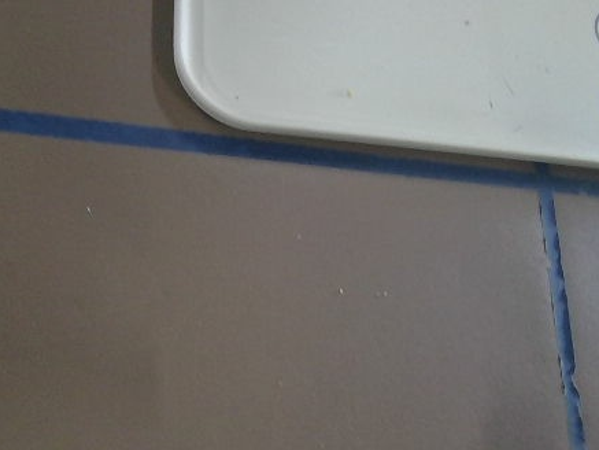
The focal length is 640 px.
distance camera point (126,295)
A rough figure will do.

25 centimetres

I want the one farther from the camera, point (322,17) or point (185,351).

point (322,17)

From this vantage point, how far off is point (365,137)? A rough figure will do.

29 centimetres

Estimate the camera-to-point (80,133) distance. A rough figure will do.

26 centimetres

